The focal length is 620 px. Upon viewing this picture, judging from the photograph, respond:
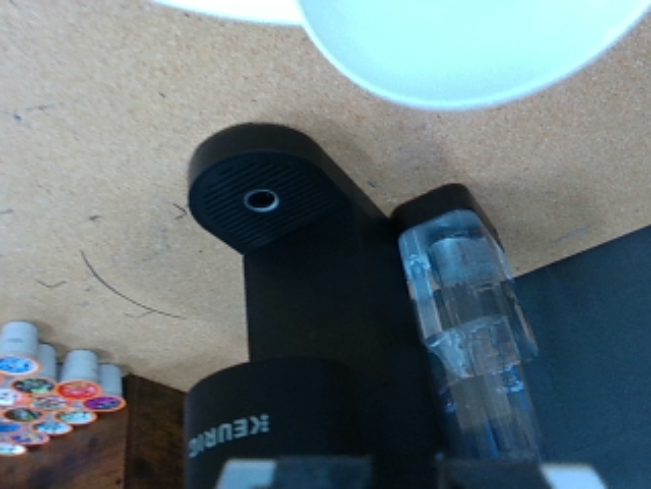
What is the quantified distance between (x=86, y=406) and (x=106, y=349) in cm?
8.3

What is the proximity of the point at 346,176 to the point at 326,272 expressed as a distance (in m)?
0.09

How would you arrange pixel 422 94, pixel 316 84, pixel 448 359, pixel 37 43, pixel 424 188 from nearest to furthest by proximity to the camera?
pixel 422 94 < pixel 37 43 < pixel 316 84 < pixel 448 359 < pixel 424 188

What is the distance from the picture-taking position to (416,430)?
1.436 feet

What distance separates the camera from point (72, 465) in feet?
2.61

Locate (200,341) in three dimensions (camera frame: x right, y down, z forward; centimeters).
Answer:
(-16.4, 11.9, 75.5)

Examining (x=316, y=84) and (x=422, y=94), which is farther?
(x=316, y=84)

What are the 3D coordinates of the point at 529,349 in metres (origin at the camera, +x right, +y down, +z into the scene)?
(0.166, 0.091, 0.535)

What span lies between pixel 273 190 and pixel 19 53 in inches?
7.80

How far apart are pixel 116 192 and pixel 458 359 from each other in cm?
31.3

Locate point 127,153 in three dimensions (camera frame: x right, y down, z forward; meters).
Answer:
(-0.163, -0.070, 0.489)

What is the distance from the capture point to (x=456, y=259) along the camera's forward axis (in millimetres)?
548

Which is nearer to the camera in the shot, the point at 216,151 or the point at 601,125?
the point at 216,151

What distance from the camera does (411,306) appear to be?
0.54 m

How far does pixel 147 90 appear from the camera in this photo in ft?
1.45

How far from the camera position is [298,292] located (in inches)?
20.10

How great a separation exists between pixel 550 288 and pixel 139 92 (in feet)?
1.57

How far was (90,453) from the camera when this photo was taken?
30.91 inches

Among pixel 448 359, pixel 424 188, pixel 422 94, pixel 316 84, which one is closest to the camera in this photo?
pixel 422 94

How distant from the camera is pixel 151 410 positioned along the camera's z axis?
80.6 centimetres

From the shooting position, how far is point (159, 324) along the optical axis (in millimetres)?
711

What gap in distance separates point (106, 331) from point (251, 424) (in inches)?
16.55

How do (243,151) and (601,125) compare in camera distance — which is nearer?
(243,151)
